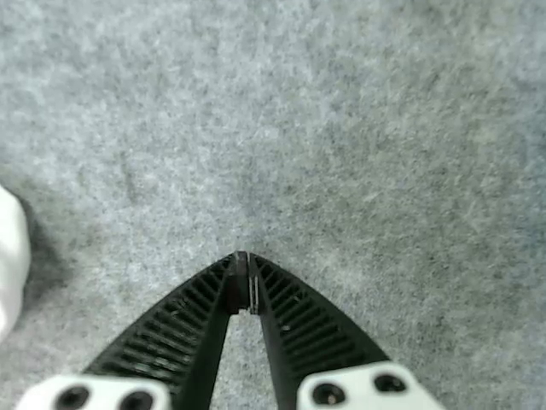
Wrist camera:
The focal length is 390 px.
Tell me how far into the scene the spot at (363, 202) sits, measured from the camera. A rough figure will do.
13 centimetres
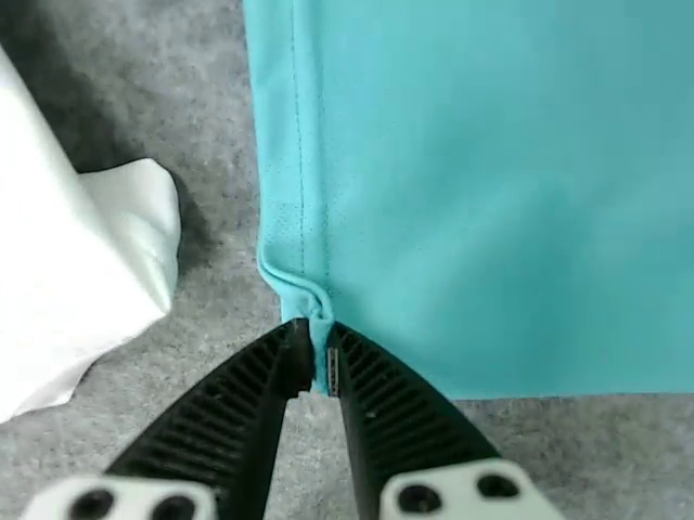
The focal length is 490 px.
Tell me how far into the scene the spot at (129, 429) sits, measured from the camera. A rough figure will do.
19 centimetres
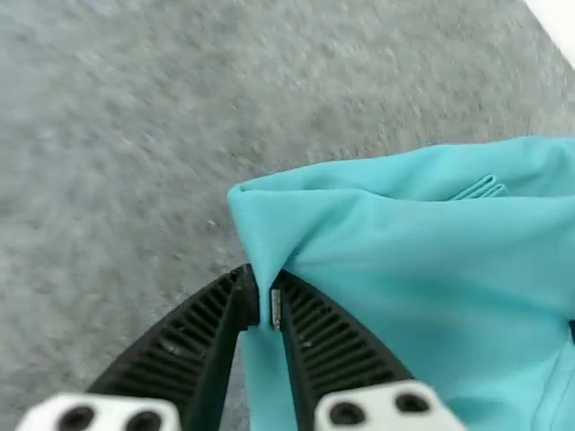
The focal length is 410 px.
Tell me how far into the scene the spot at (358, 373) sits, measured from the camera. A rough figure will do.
9 centimetres
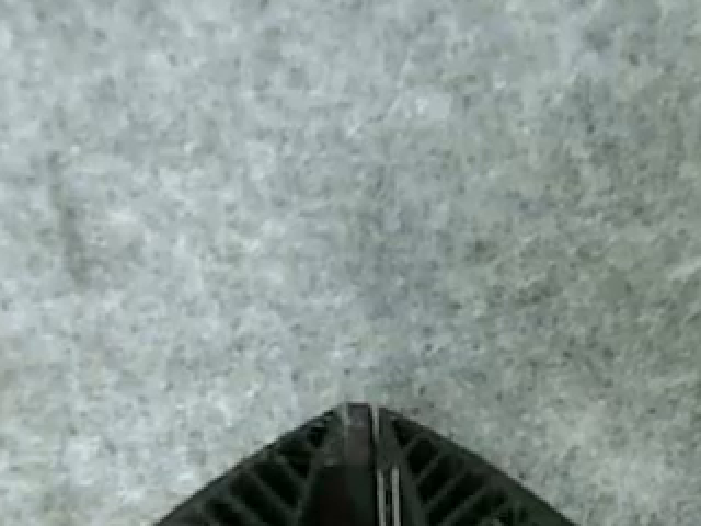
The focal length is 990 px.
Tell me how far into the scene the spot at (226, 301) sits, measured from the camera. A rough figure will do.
13 centimetres
